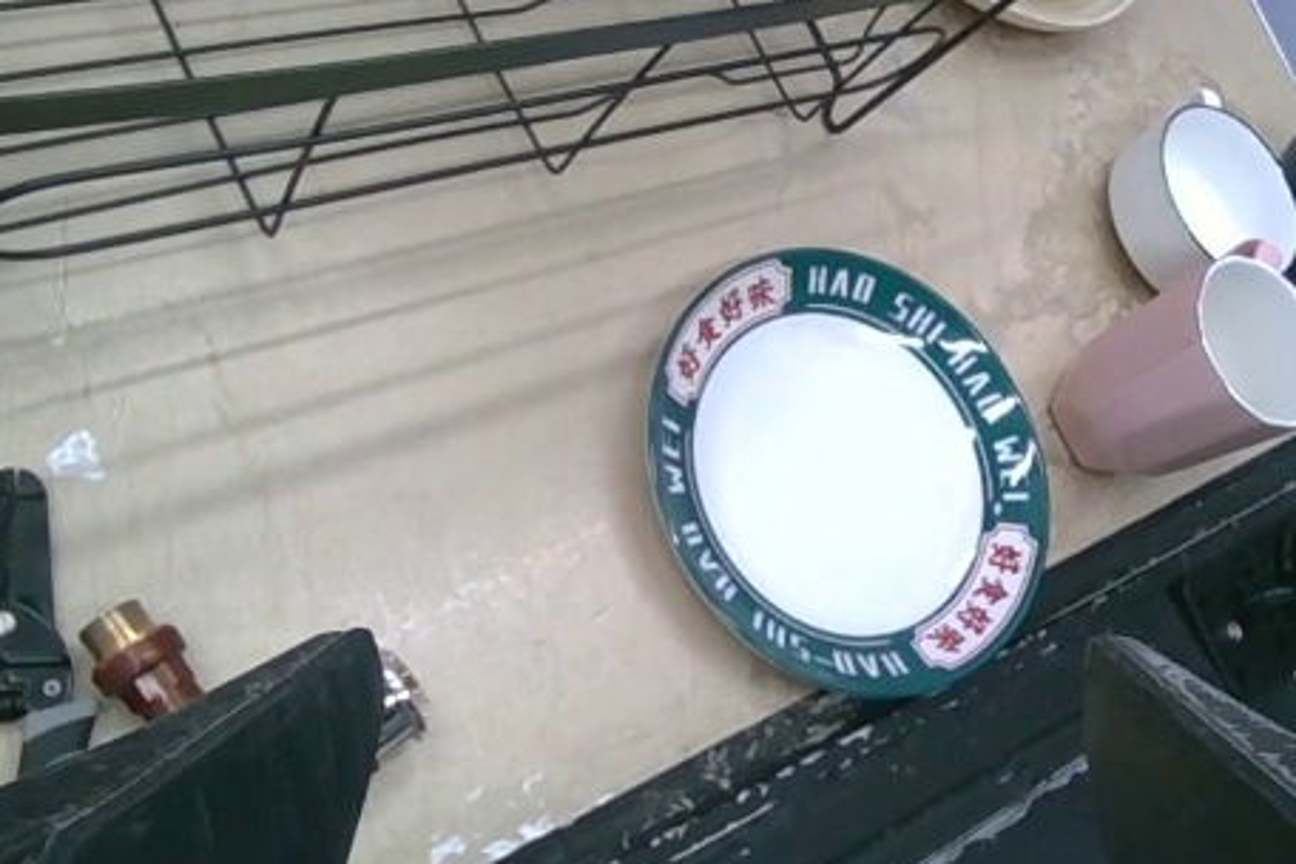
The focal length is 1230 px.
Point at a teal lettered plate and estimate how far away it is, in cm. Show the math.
Position in the image: (845, 441)
Edge pixels: (728, 271), (964, 673)
Size in pixels = √((964 - 728)² + (673 - 271)²) = 466 px
Physical size ≈ 20.0 cm
Depth = focal length × physical size / size in pixels = 1230 × 20.0 / 466 = 52.8 cm
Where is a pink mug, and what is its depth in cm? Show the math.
Position in the image: (1203, 373)
Edge pixels: (1151, 301), (1226, 451)
Size in pixels = √((1226 - 1151)² + (451 - 301)²) = 168 px
Physical size ≈ 7.5 cm
Depth = focal length × physical size / size in pixels = 1230 × 7.5 / 168 = 54.9 cm
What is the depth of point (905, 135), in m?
0.635
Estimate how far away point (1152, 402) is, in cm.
55.7
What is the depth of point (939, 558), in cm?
55.1
